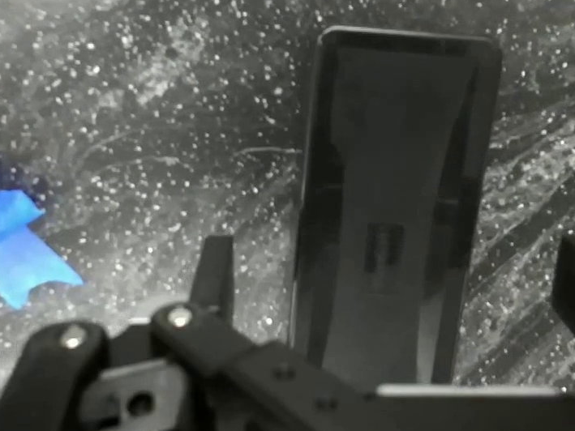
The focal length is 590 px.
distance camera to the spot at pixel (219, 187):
18.6 centimeters
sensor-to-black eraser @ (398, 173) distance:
18.4 centimeters
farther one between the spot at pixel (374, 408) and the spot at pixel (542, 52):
the spot at pixel (542, 52)
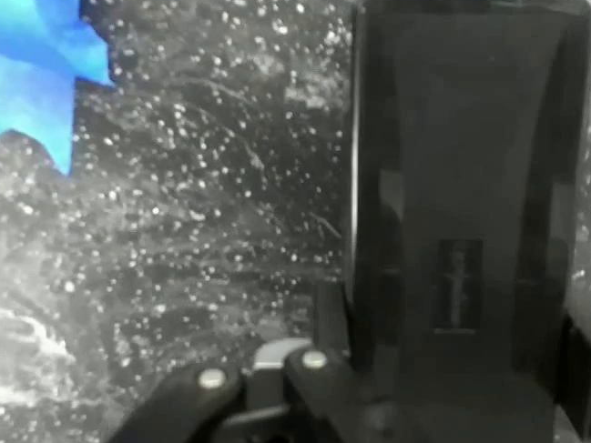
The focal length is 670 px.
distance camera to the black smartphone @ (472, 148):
15.8 centimeters
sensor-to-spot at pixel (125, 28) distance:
17.7 centimeters
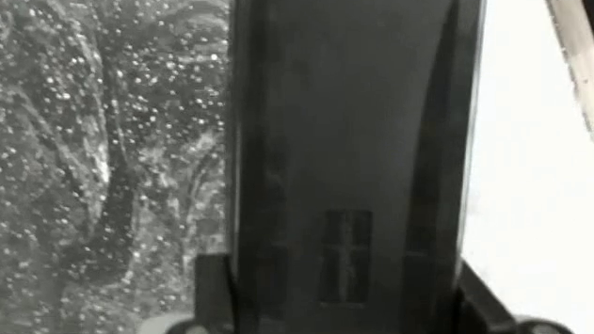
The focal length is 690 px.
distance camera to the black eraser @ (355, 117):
16.2 centimeters
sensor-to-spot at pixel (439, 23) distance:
16.3 centimeters
